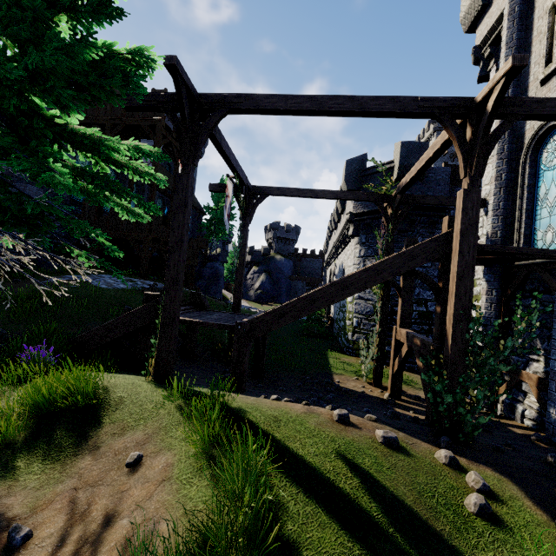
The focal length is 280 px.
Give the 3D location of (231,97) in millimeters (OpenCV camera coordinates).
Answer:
(-1043, -4045, 6238)

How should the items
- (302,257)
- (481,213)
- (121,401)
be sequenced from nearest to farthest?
(121,401)
(481,213)
(302,257)

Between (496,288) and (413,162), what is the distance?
764 centimetres

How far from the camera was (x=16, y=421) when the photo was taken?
4.47 m

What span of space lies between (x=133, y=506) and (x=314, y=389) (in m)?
7.27

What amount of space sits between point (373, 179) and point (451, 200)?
5.61m

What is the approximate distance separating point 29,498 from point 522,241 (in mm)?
12576

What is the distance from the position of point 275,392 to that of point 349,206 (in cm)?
1336

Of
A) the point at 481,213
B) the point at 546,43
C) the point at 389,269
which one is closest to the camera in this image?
the point at 389,269

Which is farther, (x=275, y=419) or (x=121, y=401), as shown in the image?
(x=121, y=401)

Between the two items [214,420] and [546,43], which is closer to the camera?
[214,420]

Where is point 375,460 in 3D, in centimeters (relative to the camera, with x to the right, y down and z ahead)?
(139, 260, 396)

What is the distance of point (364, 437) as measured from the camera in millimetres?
4500

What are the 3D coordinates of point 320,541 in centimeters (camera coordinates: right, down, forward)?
(41, 254, 268)

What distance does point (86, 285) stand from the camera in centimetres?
1231

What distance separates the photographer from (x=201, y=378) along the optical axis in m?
8.45

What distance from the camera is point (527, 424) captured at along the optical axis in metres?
7.64

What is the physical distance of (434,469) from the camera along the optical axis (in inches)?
164

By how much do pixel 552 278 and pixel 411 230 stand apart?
7.55 m

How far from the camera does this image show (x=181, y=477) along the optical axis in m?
3.47

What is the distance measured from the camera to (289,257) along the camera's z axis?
6291cm

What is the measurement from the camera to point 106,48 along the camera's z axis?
3.75 metres

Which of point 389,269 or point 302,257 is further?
point 302,257
